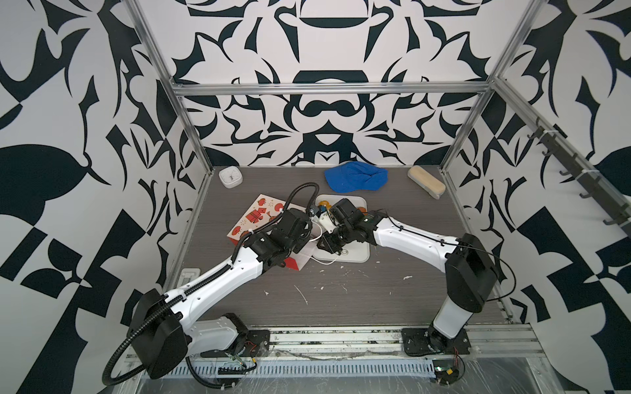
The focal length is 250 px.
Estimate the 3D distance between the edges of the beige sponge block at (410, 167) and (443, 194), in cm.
18.9
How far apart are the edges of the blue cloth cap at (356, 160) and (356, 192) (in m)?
0.169
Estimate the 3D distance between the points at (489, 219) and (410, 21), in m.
0.768
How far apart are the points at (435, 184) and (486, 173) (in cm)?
20.3
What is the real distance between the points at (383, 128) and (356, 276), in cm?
65.6
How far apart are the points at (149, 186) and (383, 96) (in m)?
0.927
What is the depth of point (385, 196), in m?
1.122
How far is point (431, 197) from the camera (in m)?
1.108
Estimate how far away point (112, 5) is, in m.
0.697
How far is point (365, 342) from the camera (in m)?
0.762
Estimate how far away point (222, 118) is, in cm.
106.6
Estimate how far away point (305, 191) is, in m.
0.584
